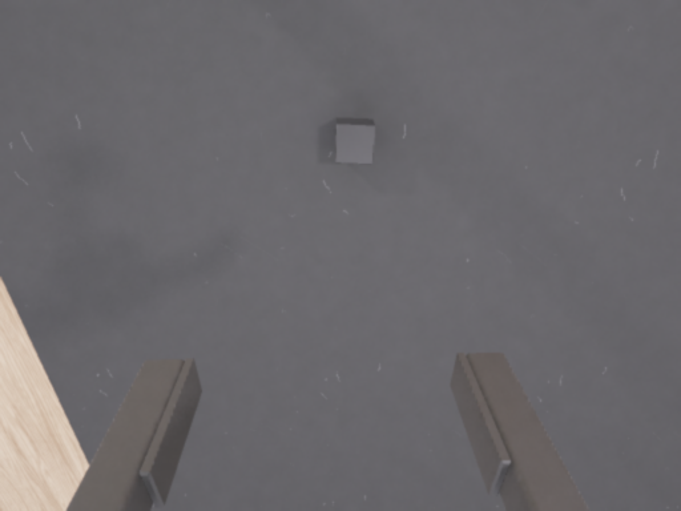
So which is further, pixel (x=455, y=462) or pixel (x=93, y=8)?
pixel (x=455, y=462)
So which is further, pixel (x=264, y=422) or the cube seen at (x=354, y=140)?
pixel (x=264, y=422)
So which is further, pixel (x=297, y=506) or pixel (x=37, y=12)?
pixel (x=297, y=506)
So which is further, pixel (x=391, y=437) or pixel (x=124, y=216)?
pixel (x=391, y=437)
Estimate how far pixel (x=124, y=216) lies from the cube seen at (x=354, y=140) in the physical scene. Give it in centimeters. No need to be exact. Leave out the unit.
23
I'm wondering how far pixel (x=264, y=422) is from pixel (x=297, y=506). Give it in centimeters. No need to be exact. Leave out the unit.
20
